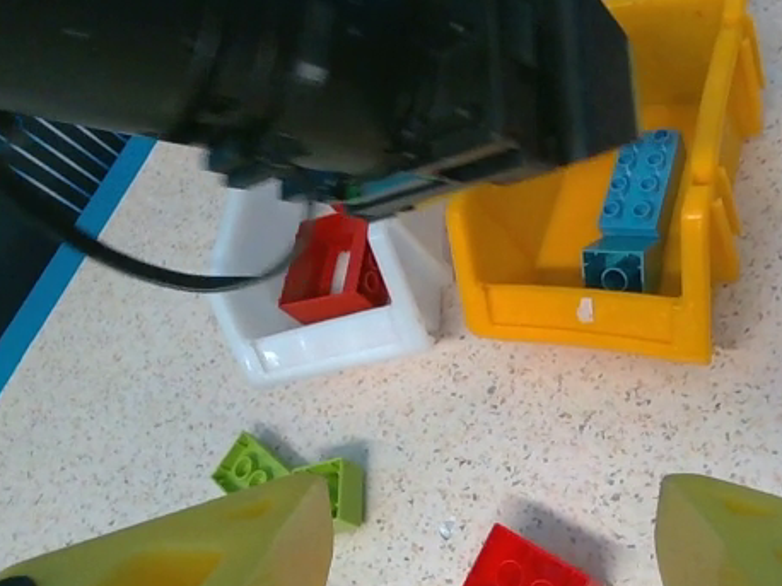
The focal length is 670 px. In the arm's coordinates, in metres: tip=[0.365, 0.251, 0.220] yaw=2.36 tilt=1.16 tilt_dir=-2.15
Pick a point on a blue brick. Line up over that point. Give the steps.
Blue brick: pixel (644, 183)
Going straight down, the gripper lands: below the image
Gap right in the image: about 0.009 m
Gap up in the image: about 0.211 m
Image right, in the arm's axes = (cos(yaw), sin(yaw)) = (cos(2.36), sin(2.36)) = (-0.710, 0.704)
Image up, in the arm's axes = (-sin(yaw), cos(yaw)) = (-0.704, -0.710)
Move = gap right * image right + gap up * image up = 0.009 * (-0.710, 0.704) + 0.211 * (-0.704, -0.710) = (-0.155, -0.143) m
Target = tip + move = (0.365, 0.251) + (-0.155, -0.143) = (0.210, 0.108) m
Distance to move = sqrt((-0.155)^2 + (-0.143)^2) = 0.211 m
Lined up to begin with (within 0.02 m)? 0.211 >= 0.02, so no
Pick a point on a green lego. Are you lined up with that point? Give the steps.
Green lego: pixel (345, 479)
Going straight down, the gripper lands: below the image
Gap right in the image: about -0.164 m
Gap up in the image: about 0.088 m
Image right, in the arm's axes = (cos(yaw), sin(yaw)) = (cos(2.36), sin(2.36)) = (-0.710, 0.704)
Image up, in the arm's axes = (-sin(yaw), cos(yaw)) = (-0.704, -0.710)
Move = gap right * image right + gap up * image up = -0.164 * (-0.710, 0.704) + 0.088 * (-0.704, -0.710) = (0.054, -0.178) m
Target = tip + move = (0.365, 0.251) + (0.054, -0.178) = (0.419, 0.073) m
Distance to move = sqrt(0.054^2 + (-0.178)^2) = 0.186 m
Lined up (within 0.02 m)? 0.186 >= 0.02, so no
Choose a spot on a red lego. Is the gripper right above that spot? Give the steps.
Red lego: pixel (519, 585)
Going straight down, the gripper lands: below the image
Gap right in the image: about -0.073 m
Gap up in the image: about 0.031 m
Image right, in the arm's axes = (cos(yaw), sin(yaw)) = (cos(2.36), sin(2.36)) = (-0.710, 0.704)
Image up, in the arm's axes = (-sin(yaw), cos(yaw)) = (-0.704, -0.710)
Move = gap right * image right + gap up * image up = -0.073 * (-0.710, 0.704) + 0.031 * (-0.704, -0.710) = (0.030, -0.073) m
Target = tip + move = (0.365, 0.251) + (0.030, -0.073) = (0.395, 0.178) m
Distance to move = sqrt(0.030^2 + (-0.073)^2) = 0.079 m
Lined up (within 0.02 m)? 0.079 >= 0.02, so no
